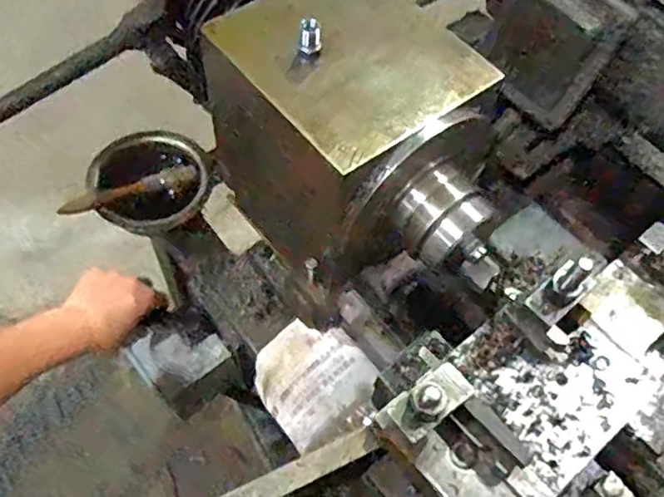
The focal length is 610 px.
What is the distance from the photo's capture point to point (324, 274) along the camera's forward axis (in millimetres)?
537

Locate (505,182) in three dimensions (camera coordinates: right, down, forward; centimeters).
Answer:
(19.8, -7.6, 69.4)

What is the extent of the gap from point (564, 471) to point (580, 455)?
0.67 inches

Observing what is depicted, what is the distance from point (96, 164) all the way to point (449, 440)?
0.501 meters

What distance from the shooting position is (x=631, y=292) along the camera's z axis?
515mm

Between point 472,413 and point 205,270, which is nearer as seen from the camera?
point 472,413

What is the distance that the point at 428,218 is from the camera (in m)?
0.437

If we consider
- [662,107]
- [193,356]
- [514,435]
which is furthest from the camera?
[193,356]

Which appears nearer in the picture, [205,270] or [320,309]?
[320,309]

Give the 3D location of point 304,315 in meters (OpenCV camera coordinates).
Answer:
(-0.025, 0.061, 0.550)

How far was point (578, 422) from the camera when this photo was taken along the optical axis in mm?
415

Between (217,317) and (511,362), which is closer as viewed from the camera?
(511,362)

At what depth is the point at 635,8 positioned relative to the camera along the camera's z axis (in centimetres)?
55.9

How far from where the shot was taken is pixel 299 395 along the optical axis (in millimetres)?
617

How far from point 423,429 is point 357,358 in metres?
0.239

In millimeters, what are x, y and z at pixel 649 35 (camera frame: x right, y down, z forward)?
(297, -200, 569)

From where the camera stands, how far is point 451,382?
0.381 meters

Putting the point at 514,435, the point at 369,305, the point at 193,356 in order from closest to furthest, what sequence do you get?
1. the point at 514,435
2. the point at 369,305
3. the point at 193,356

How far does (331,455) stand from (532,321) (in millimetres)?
170

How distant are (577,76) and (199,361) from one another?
1.642 ft

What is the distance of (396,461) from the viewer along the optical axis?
1.398 ft

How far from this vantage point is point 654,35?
567 millimetres

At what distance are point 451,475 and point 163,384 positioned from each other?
375 millimetres
